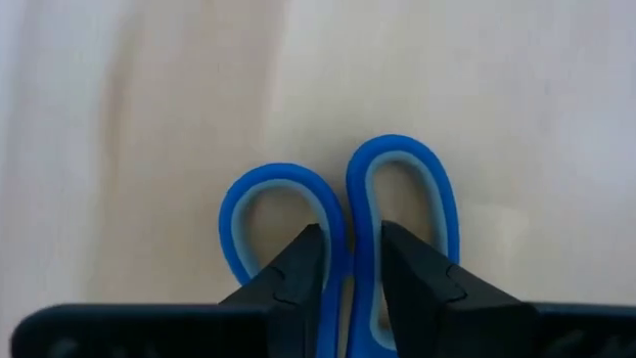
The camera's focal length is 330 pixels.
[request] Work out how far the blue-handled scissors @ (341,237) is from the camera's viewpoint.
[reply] It's about 9.5 centimetres away.
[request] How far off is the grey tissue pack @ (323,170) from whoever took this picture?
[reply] This photo doesn't show any grey tissue pack.
